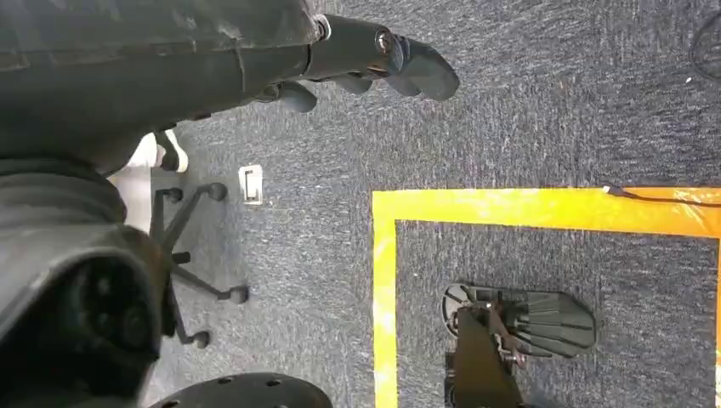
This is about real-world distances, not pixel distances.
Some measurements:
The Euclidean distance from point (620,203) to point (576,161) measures 79 mm.
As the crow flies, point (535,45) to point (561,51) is 40 mm.
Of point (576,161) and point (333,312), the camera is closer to point (576,161).
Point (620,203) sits 486 mm from the camera.
